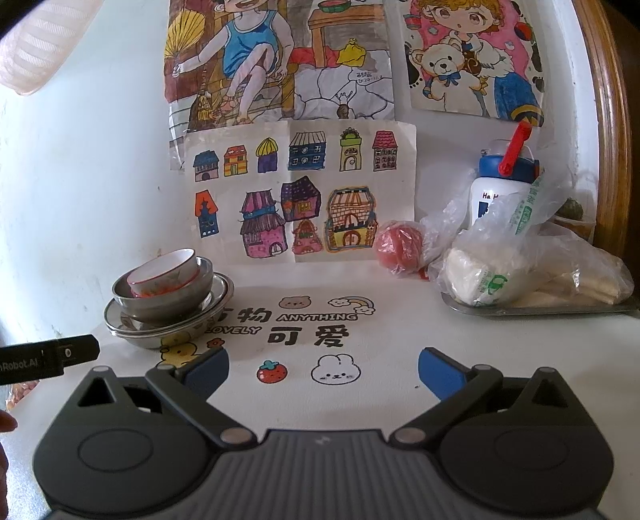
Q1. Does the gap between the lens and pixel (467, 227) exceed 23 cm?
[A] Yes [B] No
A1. [A] Yes

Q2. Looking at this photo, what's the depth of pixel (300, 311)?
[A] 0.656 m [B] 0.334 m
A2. [B] 0.334 m

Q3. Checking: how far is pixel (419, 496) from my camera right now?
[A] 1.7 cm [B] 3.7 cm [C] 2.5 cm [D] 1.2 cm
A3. [B] 3.7 cm

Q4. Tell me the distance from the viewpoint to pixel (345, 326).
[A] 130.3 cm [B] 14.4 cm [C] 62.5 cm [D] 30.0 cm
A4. [D] 30.0 cm

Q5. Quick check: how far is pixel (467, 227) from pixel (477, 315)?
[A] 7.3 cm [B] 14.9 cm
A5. [B] 14.9 cm

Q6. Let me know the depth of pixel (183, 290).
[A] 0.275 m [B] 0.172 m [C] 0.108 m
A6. [A] 0.275 m

